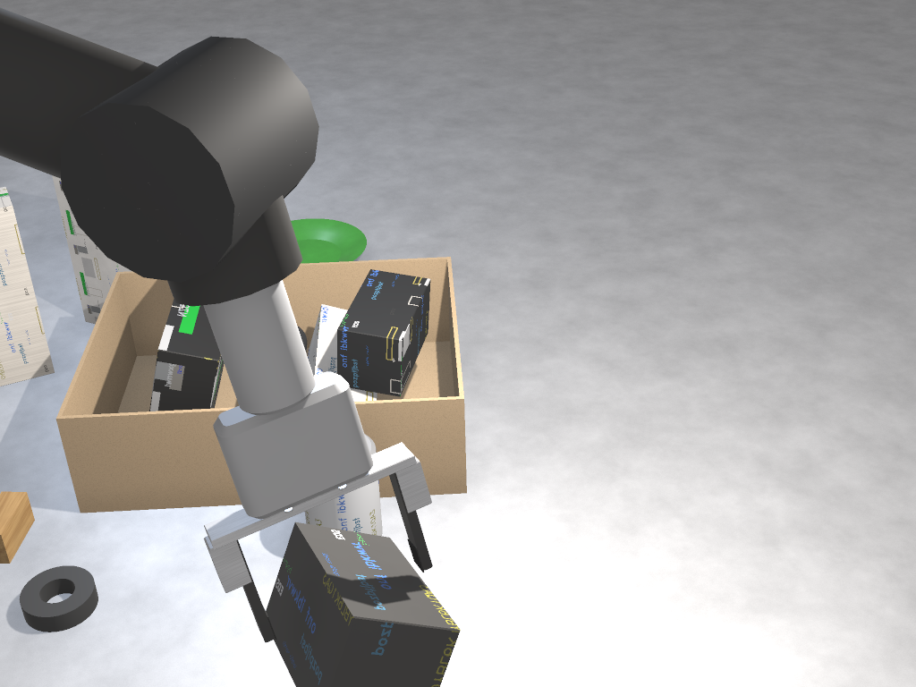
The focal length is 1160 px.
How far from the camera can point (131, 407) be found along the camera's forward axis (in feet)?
4.444

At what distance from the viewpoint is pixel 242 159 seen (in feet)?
1.849

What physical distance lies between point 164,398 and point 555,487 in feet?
1.350

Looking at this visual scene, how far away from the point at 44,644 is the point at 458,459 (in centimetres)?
42.7

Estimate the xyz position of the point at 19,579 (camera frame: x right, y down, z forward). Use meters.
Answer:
(-0.423, 0.227, 1.120)

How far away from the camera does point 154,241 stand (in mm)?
580

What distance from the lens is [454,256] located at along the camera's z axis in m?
1.659

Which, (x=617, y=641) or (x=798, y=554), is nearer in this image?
(x=617, y=641)

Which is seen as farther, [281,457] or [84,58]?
[281,457]

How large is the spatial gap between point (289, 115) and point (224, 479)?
651 mm

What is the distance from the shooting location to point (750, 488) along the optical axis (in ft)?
3.958

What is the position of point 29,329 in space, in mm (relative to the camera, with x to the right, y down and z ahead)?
(-510, -17, 1385)

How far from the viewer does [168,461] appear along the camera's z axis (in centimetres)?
117.1

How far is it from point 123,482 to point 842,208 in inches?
44.82

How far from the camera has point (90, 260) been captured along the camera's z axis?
146.4 cm

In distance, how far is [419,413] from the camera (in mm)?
1155

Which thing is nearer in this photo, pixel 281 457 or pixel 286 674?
pixel 281 457

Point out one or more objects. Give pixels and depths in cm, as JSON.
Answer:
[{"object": "block", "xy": [13, 522], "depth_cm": 114.5}, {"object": "box", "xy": [357, 614], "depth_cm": 65.7}]
